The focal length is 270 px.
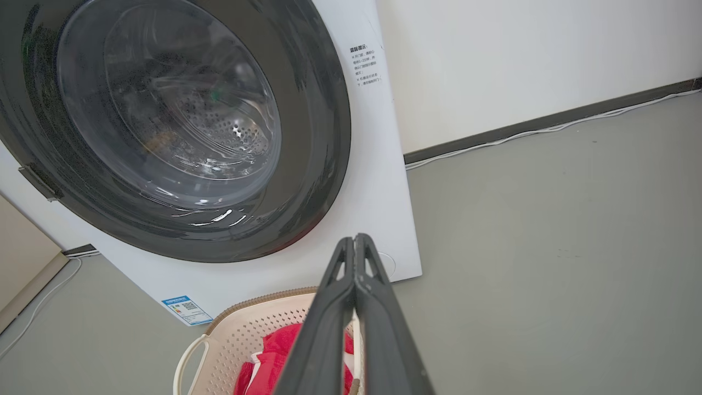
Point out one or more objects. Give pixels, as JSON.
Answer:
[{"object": "baseboard", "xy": [550, 120]}]

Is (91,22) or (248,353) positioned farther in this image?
(248,353)

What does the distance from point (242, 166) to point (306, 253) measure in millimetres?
201

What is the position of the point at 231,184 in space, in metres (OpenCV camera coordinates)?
(-0.212, -0.060, 0.473)

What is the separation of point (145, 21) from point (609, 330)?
2.635 feet

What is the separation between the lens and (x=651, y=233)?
0.512 metres

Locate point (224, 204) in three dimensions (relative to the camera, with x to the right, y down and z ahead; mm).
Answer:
(-221, -25, 468)

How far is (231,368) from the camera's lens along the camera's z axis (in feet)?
1.672

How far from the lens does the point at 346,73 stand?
1.150ft

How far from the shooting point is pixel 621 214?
1.865 feet

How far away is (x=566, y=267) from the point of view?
523mm

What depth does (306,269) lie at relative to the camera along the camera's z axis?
56.2cm

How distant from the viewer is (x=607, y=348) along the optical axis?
1.326ft

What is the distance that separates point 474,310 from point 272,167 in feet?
1.499

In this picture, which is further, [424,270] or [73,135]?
[424,270]

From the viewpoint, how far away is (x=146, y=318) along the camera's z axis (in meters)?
0.767

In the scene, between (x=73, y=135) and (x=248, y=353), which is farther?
(x=248, y=353)

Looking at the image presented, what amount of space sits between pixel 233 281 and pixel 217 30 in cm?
43.9
